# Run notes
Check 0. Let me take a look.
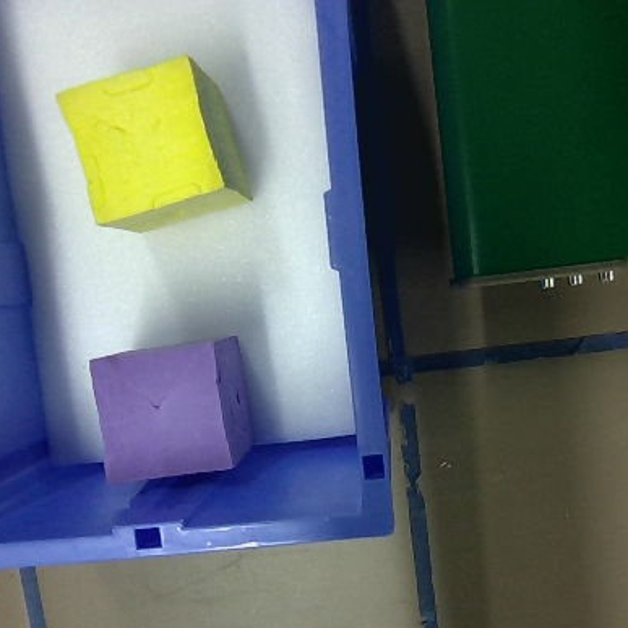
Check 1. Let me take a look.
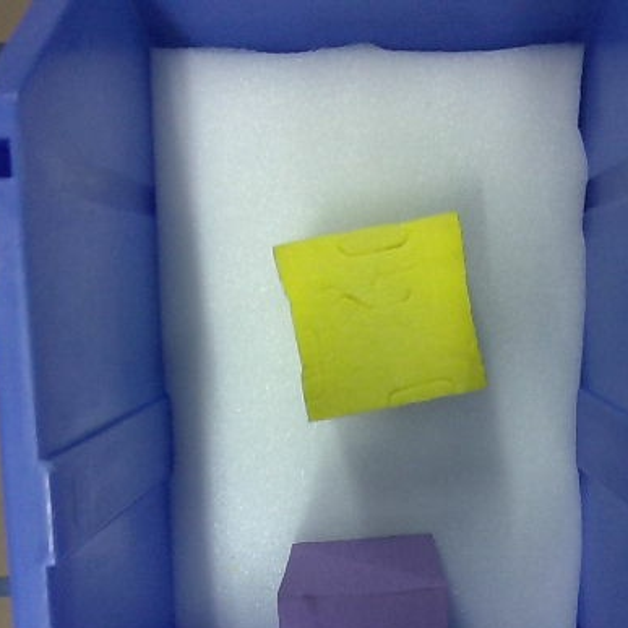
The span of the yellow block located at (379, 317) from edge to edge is 6 centimetres.
